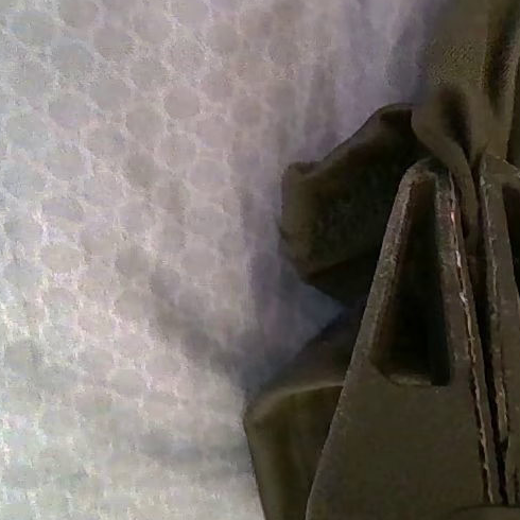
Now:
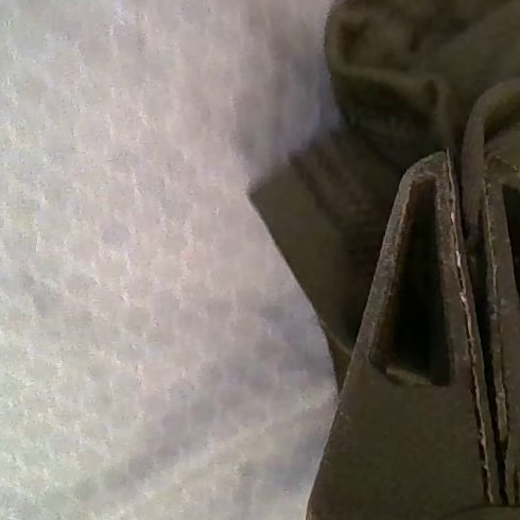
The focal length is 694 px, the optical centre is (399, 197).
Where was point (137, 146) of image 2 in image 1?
[36, 462]
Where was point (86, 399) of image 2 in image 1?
out of view
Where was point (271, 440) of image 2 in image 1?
out of view
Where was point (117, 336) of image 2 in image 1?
out of view
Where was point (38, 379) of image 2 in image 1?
out of view
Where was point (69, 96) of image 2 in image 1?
out of view
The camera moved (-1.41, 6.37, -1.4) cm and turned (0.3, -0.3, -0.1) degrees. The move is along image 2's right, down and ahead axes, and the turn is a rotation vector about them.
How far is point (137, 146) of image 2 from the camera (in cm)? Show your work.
In image 1: (36, 462)
Lens distortion: small
With the camera's turn undone = (36, 462) rotated by (-0.3, 0.3, 0.1) degrees = (39, 465)
Shift in y = 465 - 146 = 319 px
Pixels from centre = 465 - 197 = 268 px
Depth = (focal length * move down - pixels from centre * move ahead) / shift = (694 * 6.37 - 268 * (-1.4)) / 319 = (4420.78 - (-375.2)) / 319 = 4795.98 / 319 = 15.0 cm
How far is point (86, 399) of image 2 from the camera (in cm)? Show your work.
In image 1: out of view, so can't triangulate
Depth ≈ 16.2 cm
